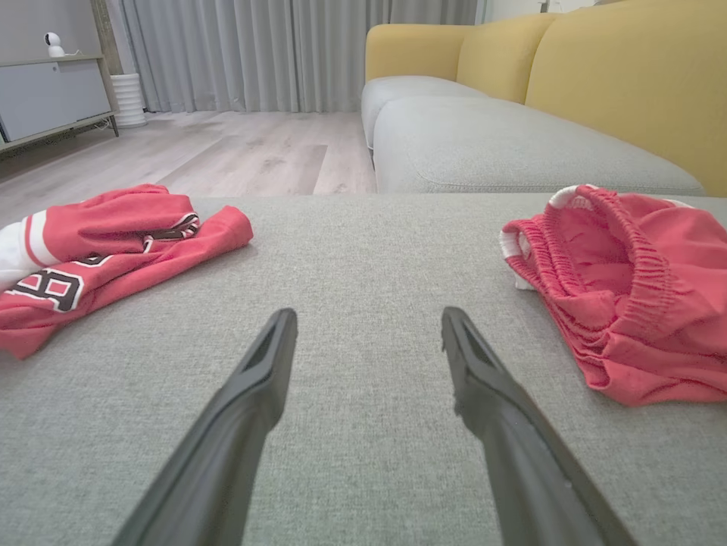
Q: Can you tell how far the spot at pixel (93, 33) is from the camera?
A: 8.6 feet
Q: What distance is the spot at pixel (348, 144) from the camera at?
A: 7.7 feet
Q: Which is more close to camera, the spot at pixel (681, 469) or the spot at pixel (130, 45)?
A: the spot at pixel (681, 469)
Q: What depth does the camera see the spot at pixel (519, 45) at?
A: 5.1 feet
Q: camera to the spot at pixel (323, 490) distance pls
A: 0.5 feet
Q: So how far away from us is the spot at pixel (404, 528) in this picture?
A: 0.5 feet
